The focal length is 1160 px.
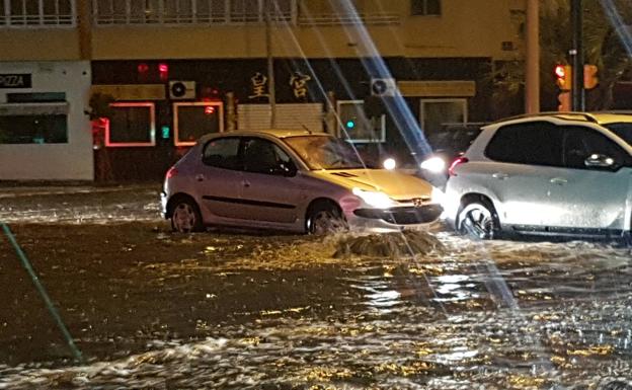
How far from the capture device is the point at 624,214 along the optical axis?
12922 millimetres

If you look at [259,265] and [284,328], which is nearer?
[284,328]

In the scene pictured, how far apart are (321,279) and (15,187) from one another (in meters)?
23.8

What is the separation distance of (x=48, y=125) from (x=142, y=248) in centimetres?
2384

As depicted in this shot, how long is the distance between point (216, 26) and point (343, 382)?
2984cm

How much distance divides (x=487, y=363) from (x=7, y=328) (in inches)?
158

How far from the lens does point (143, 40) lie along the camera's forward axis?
3622 cm

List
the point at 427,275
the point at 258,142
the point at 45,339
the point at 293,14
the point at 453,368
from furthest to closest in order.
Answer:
the point at 293,14 > the point at 258,142 > the point at 427,275 > the point at 45,339 > the point at 453,368

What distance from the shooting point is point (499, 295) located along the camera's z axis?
10.6 metres

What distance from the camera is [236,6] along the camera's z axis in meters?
36.5

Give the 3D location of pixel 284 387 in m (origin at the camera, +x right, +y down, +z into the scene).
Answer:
(-0.20, 1.19, 7.17)

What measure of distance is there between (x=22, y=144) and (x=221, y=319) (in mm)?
29456

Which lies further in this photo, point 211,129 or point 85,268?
point 211,129

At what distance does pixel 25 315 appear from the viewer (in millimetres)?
10086

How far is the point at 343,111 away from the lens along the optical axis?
123ft

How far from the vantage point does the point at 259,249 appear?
1415 centimetres

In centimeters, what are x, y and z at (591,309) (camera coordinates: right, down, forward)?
(231, 96, 975)

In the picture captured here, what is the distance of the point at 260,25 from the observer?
36.2 m

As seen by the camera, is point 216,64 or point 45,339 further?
point 216,64

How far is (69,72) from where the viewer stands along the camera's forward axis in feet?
122

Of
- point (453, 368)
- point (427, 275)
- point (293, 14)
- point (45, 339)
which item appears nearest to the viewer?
point (453, 368)

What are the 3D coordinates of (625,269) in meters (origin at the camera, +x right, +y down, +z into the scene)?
(3.15, 0.76, 11.84)

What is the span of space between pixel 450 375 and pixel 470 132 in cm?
1469
